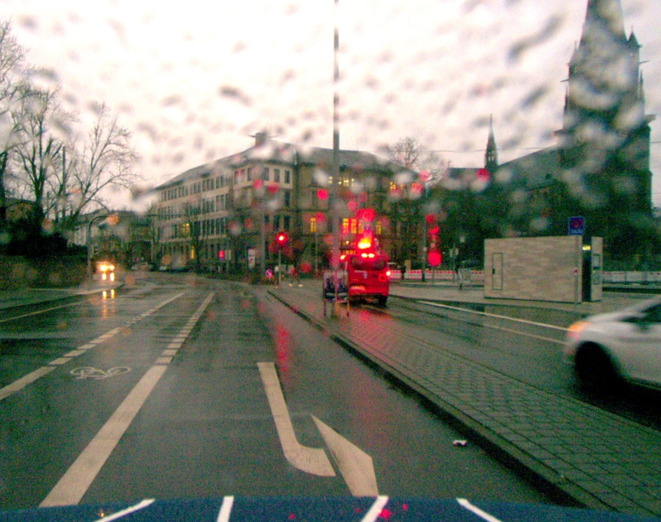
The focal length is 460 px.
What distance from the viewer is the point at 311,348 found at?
9.23 metres

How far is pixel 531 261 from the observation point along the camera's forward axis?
22160mm

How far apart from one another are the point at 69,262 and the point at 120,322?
1014 inches

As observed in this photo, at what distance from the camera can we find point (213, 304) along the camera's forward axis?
18.8 metres

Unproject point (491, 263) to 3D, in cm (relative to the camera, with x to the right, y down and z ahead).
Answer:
(701, 15, 2330)

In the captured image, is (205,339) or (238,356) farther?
(205,339)

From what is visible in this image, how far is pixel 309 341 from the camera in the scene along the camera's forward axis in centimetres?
999

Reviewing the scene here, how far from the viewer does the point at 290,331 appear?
450 inches

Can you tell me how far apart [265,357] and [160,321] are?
6.73 meters

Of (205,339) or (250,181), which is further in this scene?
(250,181)

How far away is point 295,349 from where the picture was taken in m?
9.05

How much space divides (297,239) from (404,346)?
68.0m

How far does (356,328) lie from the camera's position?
1120 cm

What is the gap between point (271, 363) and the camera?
7.71 metres

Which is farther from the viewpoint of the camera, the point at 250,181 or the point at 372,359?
the point at 250,181

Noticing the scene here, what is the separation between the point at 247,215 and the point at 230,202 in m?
4.59

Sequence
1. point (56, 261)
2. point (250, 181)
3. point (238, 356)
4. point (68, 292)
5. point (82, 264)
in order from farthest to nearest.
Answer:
point (250, 181) > point (82, 264) > point (56, 261) > point (68, 292) > point (238, 356)

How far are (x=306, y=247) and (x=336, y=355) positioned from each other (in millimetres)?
66450

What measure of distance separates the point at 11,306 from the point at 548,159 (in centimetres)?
2102

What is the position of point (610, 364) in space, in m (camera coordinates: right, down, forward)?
(3.00, 1.16, 5.92)

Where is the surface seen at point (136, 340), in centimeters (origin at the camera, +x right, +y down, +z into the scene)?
(-458, 186, 996)

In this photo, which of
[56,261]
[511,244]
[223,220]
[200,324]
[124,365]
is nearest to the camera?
[124,365]

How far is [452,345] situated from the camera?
1001cm
